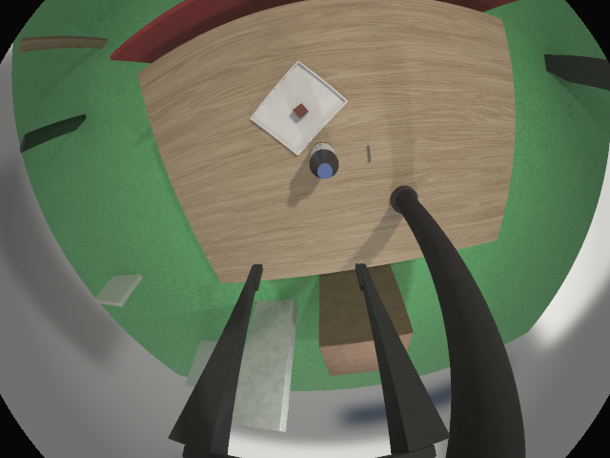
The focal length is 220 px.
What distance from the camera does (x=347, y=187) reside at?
0.619 meters

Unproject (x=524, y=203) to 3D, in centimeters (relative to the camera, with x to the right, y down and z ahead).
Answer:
(205.7, -23.6, 125.7)

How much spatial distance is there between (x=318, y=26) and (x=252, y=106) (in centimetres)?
28.9

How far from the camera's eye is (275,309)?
6.059ft

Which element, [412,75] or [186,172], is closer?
[412,75]

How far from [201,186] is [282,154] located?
288 millimetres

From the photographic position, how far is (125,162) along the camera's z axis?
127.5cm

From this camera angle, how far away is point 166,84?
0.455 metres

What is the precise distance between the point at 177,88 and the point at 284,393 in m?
1.719

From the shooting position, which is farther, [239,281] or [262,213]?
[239,281]

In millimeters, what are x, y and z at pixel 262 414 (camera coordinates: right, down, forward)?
(-280, 1223, 1034)

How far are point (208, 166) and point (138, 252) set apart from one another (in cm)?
190.8

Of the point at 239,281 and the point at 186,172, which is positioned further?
the point at 239,281

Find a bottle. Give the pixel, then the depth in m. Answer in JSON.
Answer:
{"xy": [323, 160], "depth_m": 0.429}

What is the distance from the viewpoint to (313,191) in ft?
2.070

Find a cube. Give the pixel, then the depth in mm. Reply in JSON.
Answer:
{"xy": [300, 110], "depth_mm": 482}

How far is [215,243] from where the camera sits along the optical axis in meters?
0.755

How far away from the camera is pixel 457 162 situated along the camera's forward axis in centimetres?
54.3

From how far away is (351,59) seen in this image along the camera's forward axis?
1.397 ft
